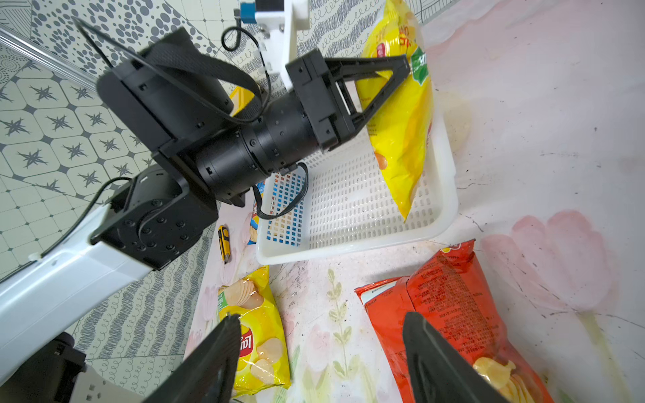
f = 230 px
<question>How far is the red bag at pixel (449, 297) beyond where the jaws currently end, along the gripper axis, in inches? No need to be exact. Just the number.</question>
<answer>4</answer>
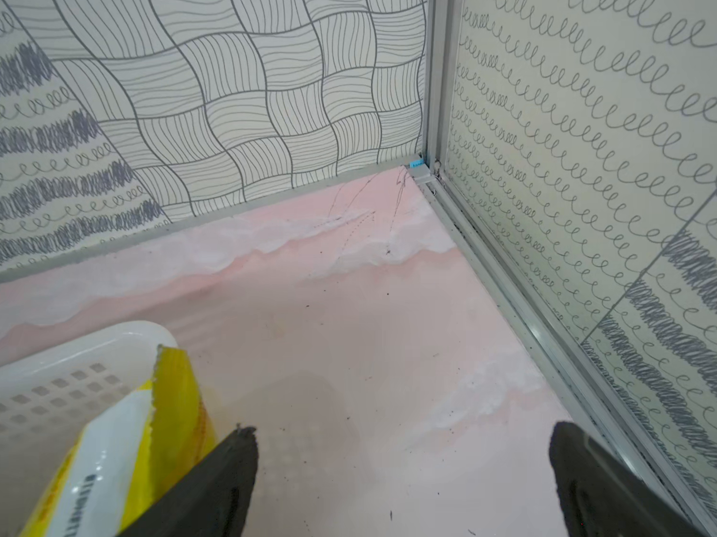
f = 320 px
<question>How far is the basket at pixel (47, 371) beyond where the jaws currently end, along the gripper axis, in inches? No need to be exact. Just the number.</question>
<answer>3</answer>
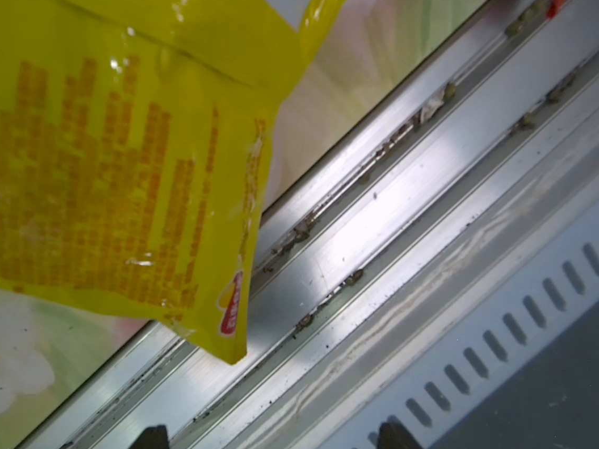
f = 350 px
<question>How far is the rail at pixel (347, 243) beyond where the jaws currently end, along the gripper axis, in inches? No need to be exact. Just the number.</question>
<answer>3</answer>
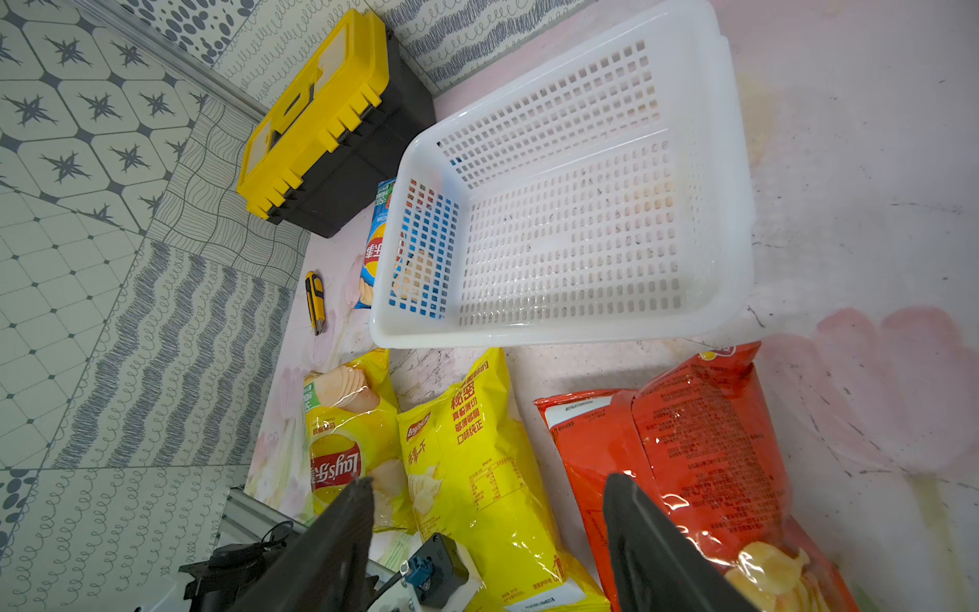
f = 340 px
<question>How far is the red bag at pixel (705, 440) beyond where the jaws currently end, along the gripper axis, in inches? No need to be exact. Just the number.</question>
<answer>3</answer>
